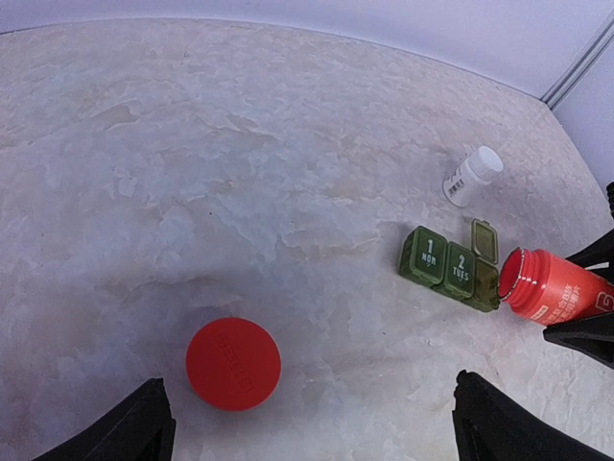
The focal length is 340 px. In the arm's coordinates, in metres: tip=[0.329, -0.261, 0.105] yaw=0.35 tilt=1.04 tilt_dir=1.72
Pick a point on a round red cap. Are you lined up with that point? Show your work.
Round red cap: pixel (233, 359)
Spot straight below the gripper: (259, 408)
Offset right in the image ≈ -0.018 m
Offset up in the image ≈ 0.025 m
Image right, in the arm's axes = (cos(yaw), sin(yaw)) = (cos(0.35), sin(0.35)) = (0.939, 0.343)
Image up, in the arm's axes = (-sin(yaw), cos(yaw)) = (-0.343, 0.939)
Move = offset right × image right + offset up × image up = -0.018 × (0.939, 0.343) + 0.025 × (-0.343, 0.939) = (-0.025, 0.017) m
Goal = tip + move = (0.329, -0.261) + (-0.025, 0.017) = (0.304, -0.244) m
Distance to move = √((-0.025)² + 0.017²) = 0.030 m
Lined up (within 0.02 m)? 0.030 ≥ 0.02, so no
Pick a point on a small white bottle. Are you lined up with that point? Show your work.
Small white bottle: pixel (483, 165)
Spot straight below the gripper: (259, 408)
Offset right in the image ≈ 0.173 m
Offset up in the image ≈ 0.177 m
Image right, in the arm's axes = (cos(yaw), sin(yaw)) = (cos(0.35), sin(0.35)) = (0.939, 0.343)
Image up, in the arm's axes = (-sin(yaw), cos(yaw)) = (-0.343, 0.939)
Move = offset right × image right + offset up × image up = 0.173 × (0.939, 0.343) + 0.177 × (-0.343, 0.939) = (0.102, 0.226) m
Goal = tip + move = (0.329, -0.261) + (0.102, 0.226) = (0.431, -0.035) m
Distance to move = √(0.102² + 0.226²) = 0.248 m
Lined up (within 0.02 m)? 0.248 ≥ 0.02, so no
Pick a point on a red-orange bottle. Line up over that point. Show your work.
Red-orange bottle: pixel (549, 290)
Spot straight below the gripper: (259, 408)
Offset right in the image ≈ 0.177 m
Offset up in the image ≈ 0.054 m
Image right, in the arm's axes = (cos(yaw), sin(yaw)) = (cos(0.35), sin(0.35)) = (0.939, 0.343)
Image up, in the arm's axes = (-sin(yaw), cos(yaw)) = (-0.343, 0.939)
Move = offset right × image right + offset up × image up = 0.177 × (0.939, 0.343) + 0.054 × (-0.343, 0.939) = (0.148, 0.111) m
Goal = tip + move = (0.329, -0.261) + (0.148, 0.111) = (0.477, -0.150) m
Distance to move = √(0.148² + 0.111²) = 0.185 m
Already lined up (within 0.02 m)? 0.185 ≥ 0.02, so no
